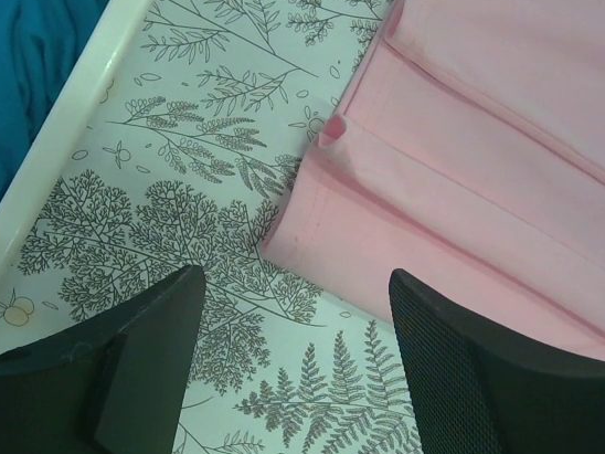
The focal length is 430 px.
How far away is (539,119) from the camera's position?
0.835 ft

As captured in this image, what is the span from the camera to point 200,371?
0.745 feet

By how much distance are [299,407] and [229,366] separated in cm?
4.7

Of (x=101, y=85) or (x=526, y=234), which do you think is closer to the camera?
(x=101, y=85)

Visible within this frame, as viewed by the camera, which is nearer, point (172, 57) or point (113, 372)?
point (113, 372)

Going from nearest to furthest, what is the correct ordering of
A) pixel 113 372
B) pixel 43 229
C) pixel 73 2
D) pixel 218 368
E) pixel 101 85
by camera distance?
pixel 113 372 → pixel 101 85 → pixel 73 2 → pixel 43 229 → pixel 218 368

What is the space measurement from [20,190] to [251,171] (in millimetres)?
115

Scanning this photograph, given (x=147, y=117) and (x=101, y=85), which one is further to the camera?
(x=147, y=117)

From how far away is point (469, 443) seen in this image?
0.259 ft

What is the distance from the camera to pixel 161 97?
0.681ft

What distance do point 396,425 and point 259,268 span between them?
0.418 ft

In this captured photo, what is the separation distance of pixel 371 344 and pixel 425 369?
0.475 ft

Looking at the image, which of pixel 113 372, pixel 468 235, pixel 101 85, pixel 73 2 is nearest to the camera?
pixel 113 372

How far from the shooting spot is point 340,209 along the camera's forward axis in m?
0.23

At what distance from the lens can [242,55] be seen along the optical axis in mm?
214

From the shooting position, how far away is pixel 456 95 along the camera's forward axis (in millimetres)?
241

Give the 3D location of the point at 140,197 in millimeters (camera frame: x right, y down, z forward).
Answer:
(-79, -15, 211)

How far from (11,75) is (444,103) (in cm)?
20.5

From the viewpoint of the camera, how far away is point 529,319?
26.9 centimetres

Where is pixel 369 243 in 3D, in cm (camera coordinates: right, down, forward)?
(3.7, 0.9, 24.0)

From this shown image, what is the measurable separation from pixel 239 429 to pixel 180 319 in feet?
0.46

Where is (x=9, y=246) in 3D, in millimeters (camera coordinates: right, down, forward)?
(-84, 6, 122)

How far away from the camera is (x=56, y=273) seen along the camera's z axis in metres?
0.21
